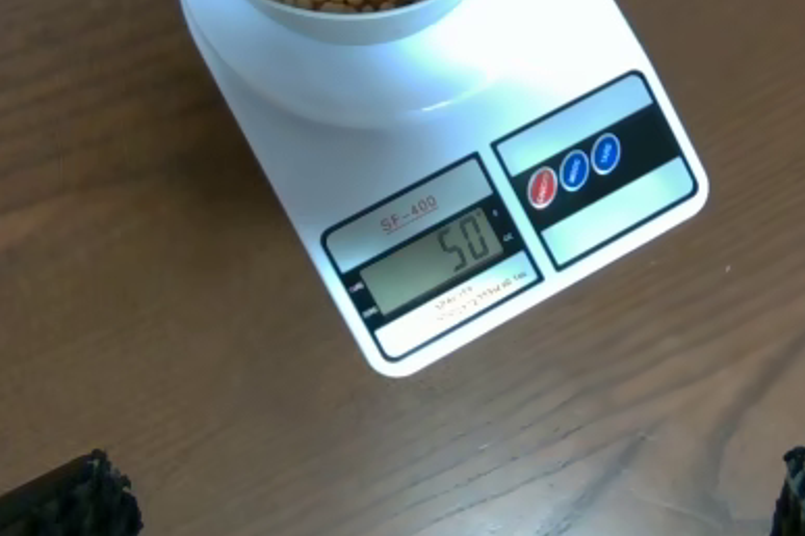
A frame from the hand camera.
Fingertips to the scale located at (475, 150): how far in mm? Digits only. 179
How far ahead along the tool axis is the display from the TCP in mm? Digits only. 162
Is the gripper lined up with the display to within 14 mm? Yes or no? no
